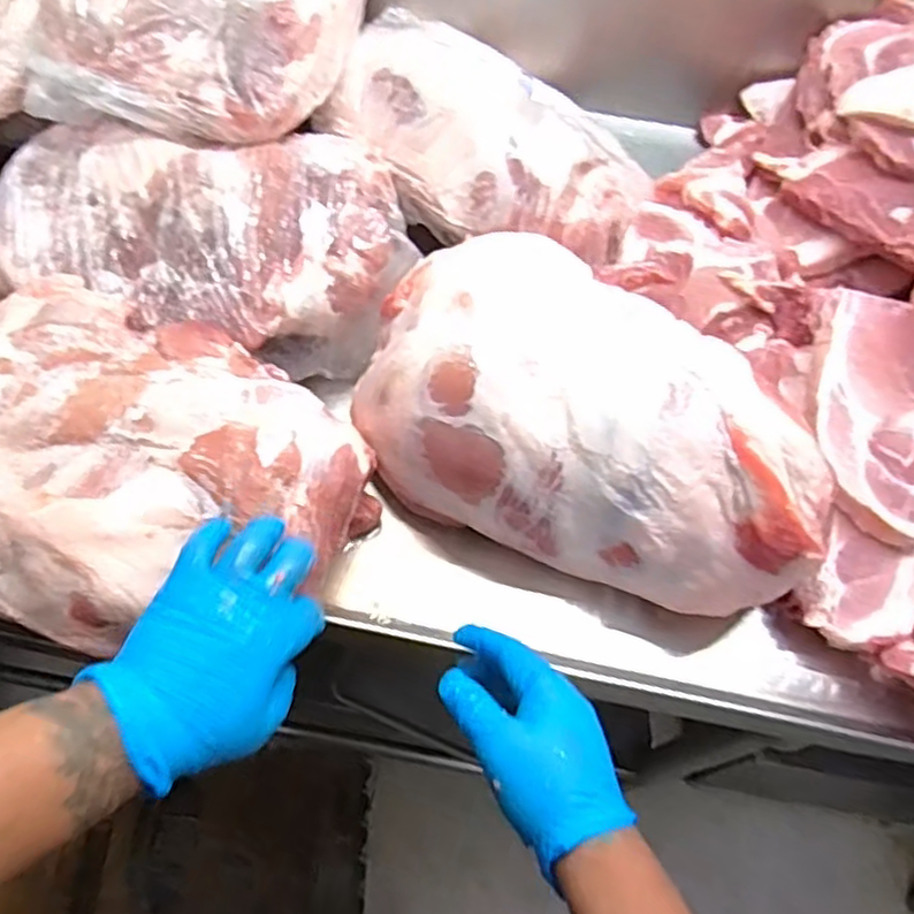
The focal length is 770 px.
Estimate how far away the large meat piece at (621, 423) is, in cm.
57.5
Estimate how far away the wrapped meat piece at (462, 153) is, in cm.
72.2
